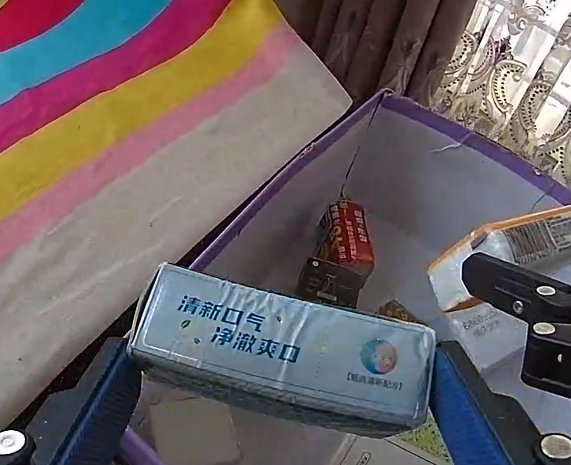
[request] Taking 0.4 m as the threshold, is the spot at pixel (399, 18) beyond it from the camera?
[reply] yep
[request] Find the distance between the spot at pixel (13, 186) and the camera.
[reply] 0.225 m
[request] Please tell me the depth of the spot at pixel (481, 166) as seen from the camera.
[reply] 0.354 m
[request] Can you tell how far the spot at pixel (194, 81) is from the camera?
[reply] 0.322 m
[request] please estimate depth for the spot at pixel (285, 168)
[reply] 0.282 m
